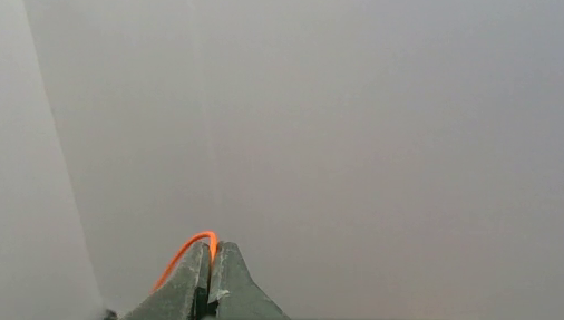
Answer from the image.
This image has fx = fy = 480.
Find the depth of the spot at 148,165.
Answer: 97.0 centimetres
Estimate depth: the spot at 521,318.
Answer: 75.1 centimetres
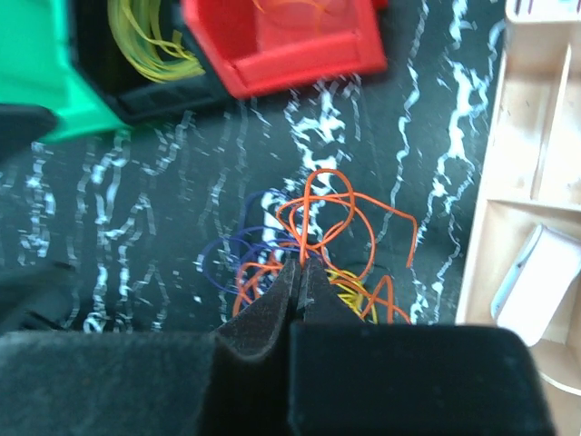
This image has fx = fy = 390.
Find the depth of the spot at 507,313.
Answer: 19.3 centimetres
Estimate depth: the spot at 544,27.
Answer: 16.8 centimetres
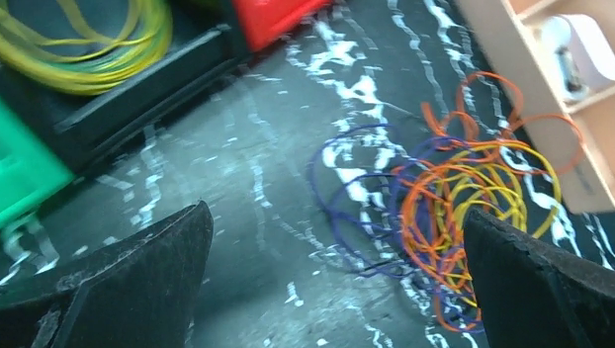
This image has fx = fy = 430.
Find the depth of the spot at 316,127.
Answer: 29.6 centimetres
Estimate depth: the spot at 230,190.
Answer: 27.5 centimetres
